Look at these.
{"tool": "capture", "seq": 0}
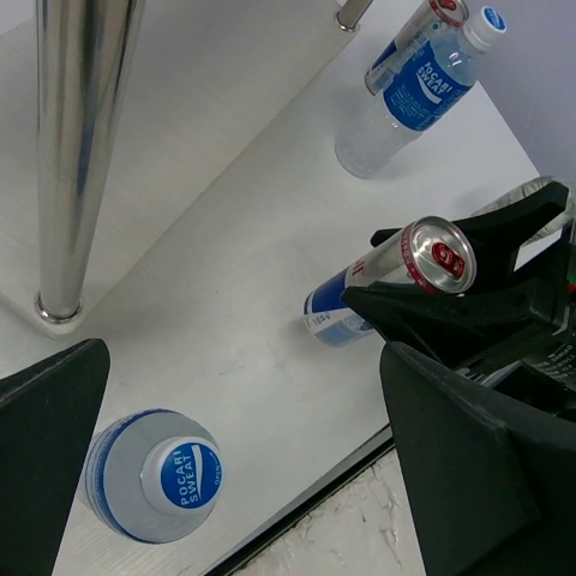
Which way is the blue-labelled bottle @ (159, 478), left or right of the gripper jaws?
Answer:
From what I can see, left.
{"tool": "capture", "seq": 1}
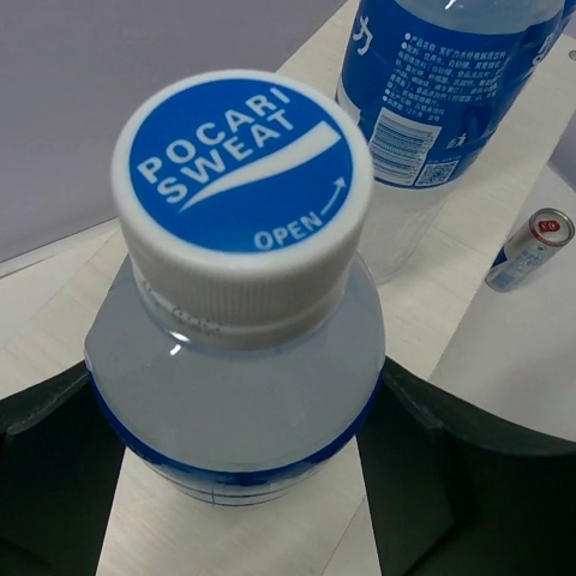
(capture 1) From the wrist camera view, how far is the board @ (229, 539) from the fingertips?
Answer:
Distance is 12.0 centimetres.
